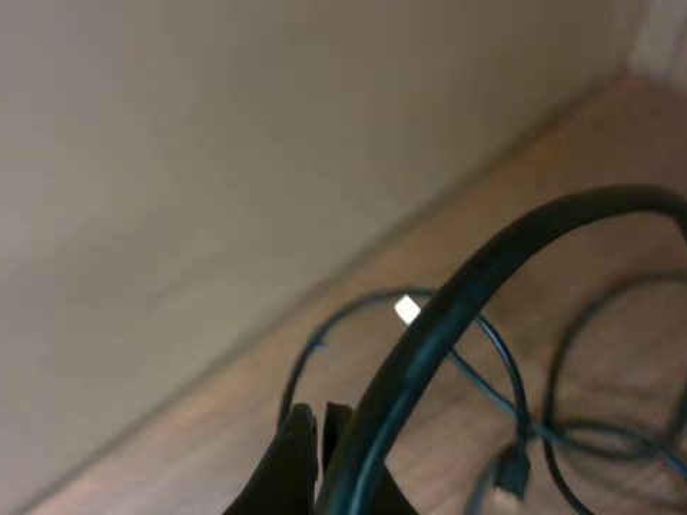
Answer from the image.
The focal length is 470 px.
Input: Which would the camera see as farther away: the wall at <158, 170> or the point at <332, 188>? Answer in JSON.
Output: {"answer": "point at <332, 188>"}
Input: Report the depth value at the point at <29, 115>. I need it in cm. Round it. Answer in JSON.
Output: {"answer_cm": 18}
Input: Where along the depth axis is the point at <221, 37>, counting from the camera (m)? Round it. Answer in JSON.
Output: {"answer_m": 0.20}
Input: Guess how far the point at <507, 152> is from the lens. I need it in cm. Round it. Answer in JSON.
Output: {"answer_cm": 40}
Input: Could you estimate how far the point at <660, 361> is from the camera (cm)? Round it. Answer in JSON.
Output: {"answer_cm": 30}
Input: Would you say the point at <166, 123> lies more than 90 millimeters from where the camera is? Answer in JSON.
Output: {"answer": true}
